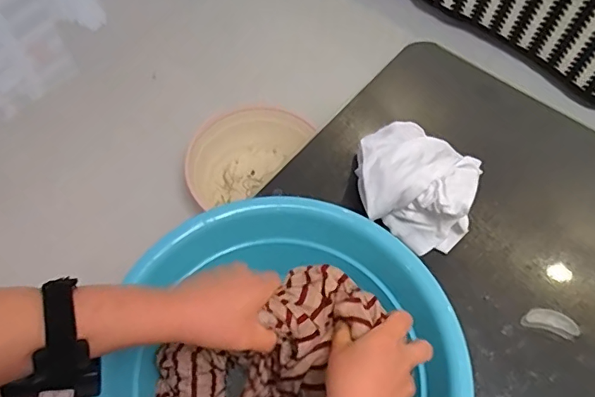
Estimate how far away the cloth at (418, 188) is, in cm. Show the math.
Opposite edges: (416, 123), (417, 255)
True size ≈ 17.5 cm
Size in the image = sqrt((417 - 416)^2 + (255 - 123)^2) = 132 px
Focal length ≈ 500 px
Depth = focal length * true size / size in the image = 500 * 17.5 / 132 = 66.3 cm
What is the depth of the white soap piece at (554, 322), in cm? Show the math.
Opposite edges: (522, 316), (581, 334)
True size ≈ 7.5 cm
Size in the image = sqrt((581 - 522)^2 + (334 - 316)^2) = 62 px
Depth = focal length * true size / size in the image = 500 * 7.5 / 62 = 60.5 cm
